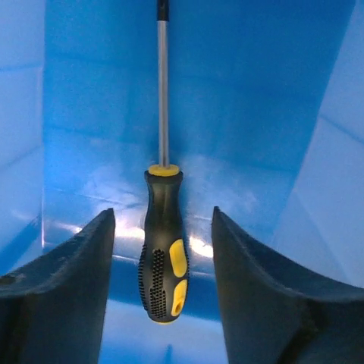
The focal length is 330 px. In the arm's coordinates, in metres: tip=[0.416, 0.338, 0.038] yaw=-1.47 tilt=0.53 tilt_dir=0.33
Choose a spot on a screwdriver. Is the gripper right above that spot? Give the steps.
Screwdriver: at (164, 243)
Spot straight below the gripper: (164, 215)
Gap right in the image ≈ 0.001 m
Gap up in the image ≈ -0.013 m
Image right, in the arm's axes = (cos(yaw), sin(yaw)) = (cos(-1.47), sin(-1.47)) = (0.101, -0.995)
Image up, in the arm's axes = (-sin(yaw), cos(yaw)) = (0.995, 0.101)
Move = gap right × image right + gap up × image up = 0.001 × (0.101, -0.995) + (-0.013) × (0.995, 0.101) = (-0.013, -0.002) m
Target = tip + move = (0.416, 0.338) + (-0.013, -0.002) = (0.403, 0.336) m
Length of the move = √((-0.013)² + (-0.002)²) = 0.013 m
Lined up (within 0.02 m)? 0.013 < 0.02, so yes
